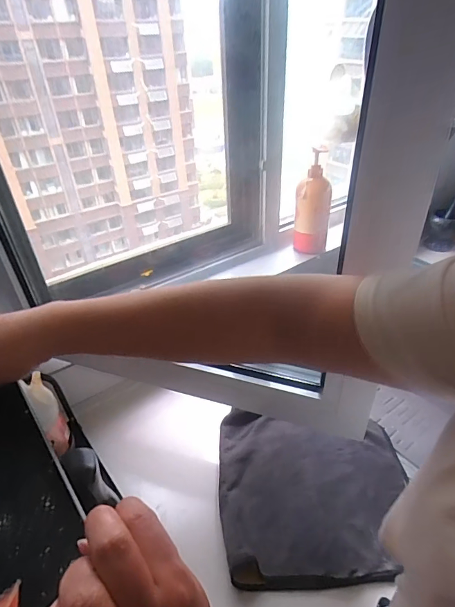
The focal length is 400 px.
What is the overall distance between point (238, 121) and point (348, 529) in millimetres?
784

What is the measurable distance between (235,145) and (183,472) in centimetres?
73.4

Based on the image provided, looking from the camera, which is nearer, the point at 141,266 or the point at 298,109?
the point at 141,266

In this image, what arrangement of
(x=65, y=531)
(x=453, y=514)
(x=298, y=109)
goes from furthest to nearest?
(x=298, y=109) > (x=65, y=531) > (x=453, y=514)

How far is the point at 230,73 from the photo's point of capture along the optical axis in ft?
2.399

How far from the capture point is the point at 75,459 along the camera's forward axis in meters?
0.651

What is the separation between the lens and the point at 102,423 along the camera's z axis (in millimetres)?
877

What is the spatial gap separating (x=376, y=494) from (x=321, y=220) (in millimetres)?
638

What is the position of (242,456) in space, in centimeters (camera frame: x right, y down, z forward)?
(2.8, 26.6, 66.5)

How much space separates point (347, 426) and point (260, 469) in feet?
0.621

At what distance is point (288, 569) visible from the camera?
51.5 centimetres

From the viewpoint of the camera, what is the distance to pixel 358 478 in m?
0.629

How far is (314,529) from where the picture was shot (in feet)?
1.845

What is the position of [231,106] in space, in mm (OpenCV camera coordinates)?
(12, -375, 815)

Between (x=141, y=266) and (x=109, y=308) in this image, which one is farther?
(x=141, y=266)

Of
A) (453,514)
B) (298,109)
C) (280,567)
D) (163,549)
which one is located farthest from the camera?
(298,109)

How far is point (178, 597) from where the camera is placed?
0.606 ft

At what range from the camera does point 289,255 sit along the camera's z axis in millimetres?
1061

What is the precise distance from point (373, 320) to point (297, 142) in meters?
1.038

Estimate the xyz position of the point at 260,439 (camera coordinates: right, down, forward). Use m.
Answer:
(0.060, 0.247, 0.696)

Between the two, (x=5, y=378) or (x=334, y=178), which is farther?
(x=334, y=178)

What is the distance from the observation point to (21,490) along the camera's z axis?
302mm

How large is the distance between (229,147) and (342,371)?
708 millimetres
